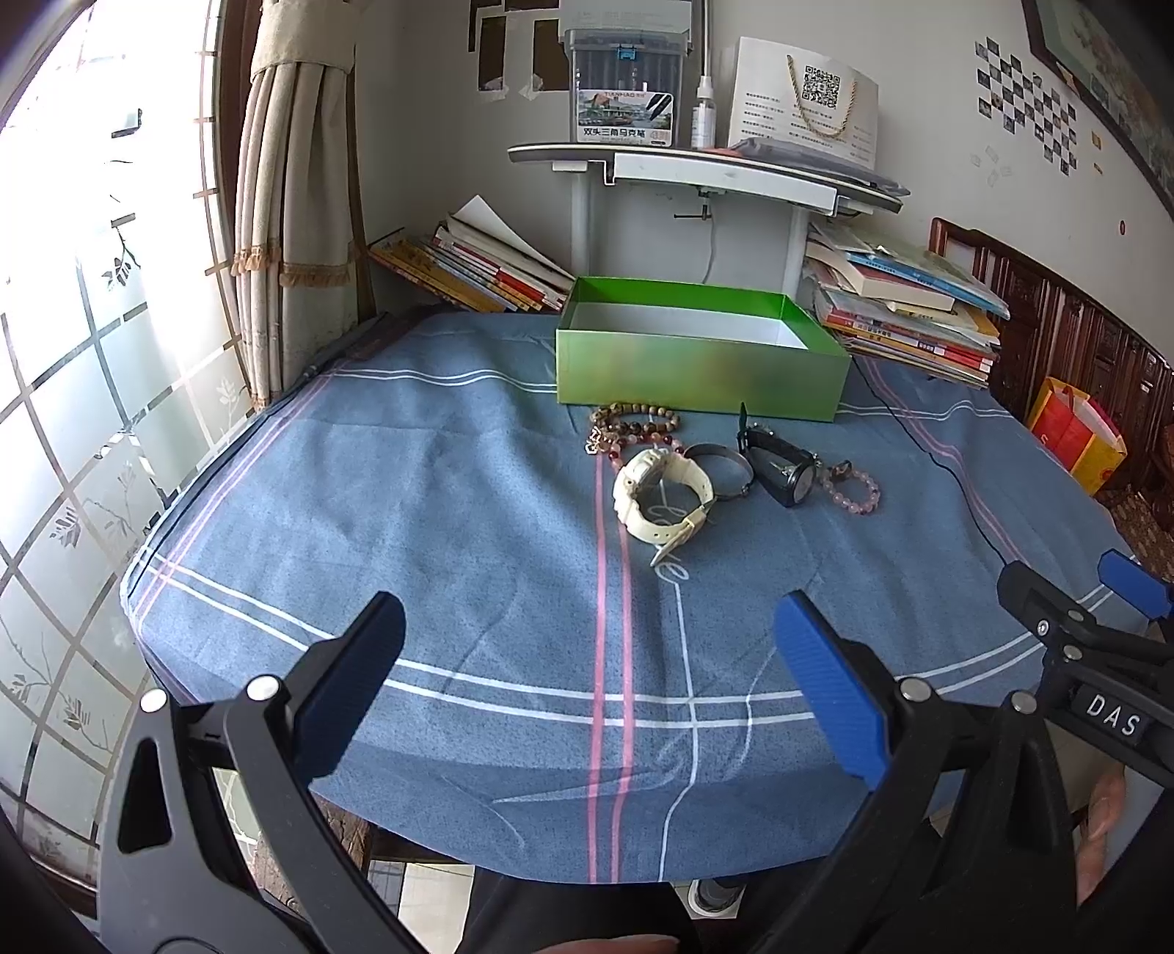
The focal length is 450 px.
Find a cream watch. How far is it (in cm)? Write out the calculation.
Pixel: (646, 468)
Edges: (631, 461), (692, 536)
Span in the image = √((692 - 631)² + (536 - 461)²) = 97 px
Real span ≈ 6.0 cm
Distance = focal length × real span / span in the image = 450 × 6.0 / 97 = 27.8 cm
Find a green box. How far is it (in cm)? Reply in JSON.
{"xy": [679, 346], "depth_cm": 37.2}
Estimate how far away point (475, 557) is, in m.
0.267
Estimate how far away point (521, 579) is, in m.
0.255
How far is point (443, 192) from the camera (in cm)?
64.0
